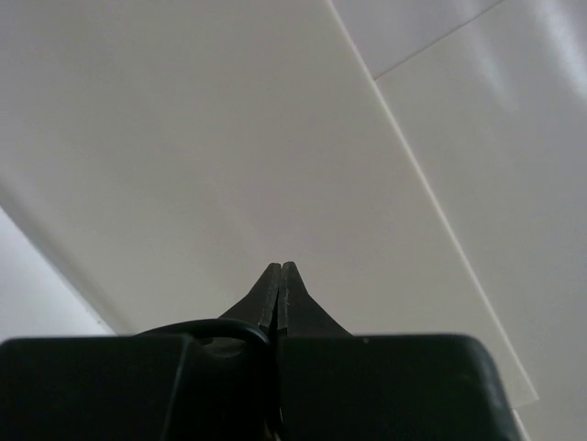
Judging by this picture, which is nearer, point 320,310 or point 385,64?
point 320,310

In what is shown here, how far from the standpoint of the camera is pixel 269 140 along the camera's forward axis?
46.4cm

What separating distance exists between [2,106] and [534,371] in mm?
869

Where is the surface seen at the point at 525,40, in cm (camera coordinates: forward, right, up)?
(39.3, 25.2, 20.0)

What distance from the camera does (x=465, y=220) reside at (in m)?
0.482

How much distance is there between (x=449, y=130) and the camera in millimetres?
442

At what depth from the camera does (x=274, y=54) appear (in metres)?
0.423

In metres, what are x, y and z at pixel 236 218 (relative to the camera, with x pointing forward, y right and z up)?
(0.513, -0.083, 0.007)

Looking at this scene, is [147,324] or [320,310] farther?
[147,324]

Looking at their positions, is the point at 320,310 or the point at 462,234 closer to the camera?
the point at 320,310

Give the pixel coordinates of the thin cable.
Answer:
[204, 323]

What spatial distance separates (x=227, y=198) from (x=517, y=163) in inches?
14.76

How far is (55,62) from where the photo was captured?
1.498ft

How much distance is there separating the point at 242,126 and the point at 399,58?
0.675ft

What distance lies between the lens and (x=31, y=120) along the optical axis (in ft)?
1.617

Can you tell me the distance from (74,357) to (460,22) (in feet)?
1.585

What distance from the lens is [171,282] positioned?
572 mm

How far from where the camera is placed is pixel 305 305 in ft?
0.319
